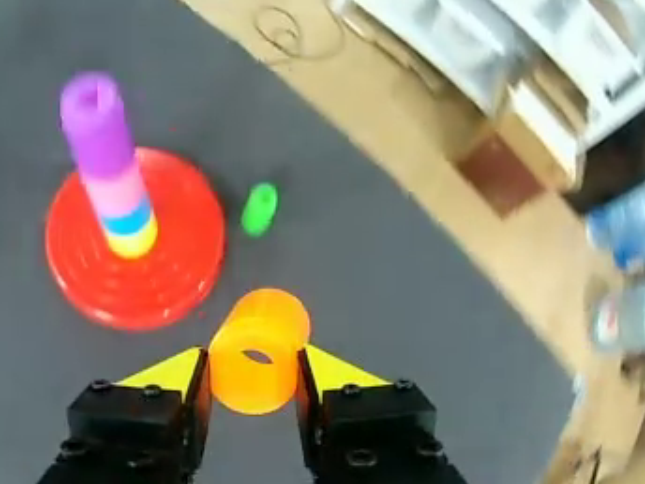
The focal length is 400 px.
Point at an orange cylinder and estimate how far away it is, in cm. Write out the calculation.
Location: (255, 336)
Edge pixels: (210, 351), (300, 351)
Apparent size = 300 - 210 = 90 px
Real size: about 2.6 cm
Distance = focal length * real size / apparent size = 400 * 2.6 / 90 = 11.6 cm
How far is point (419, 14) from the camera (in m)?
1.415
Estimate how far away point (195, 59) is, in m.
0.445
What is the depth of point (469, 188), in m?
1.356
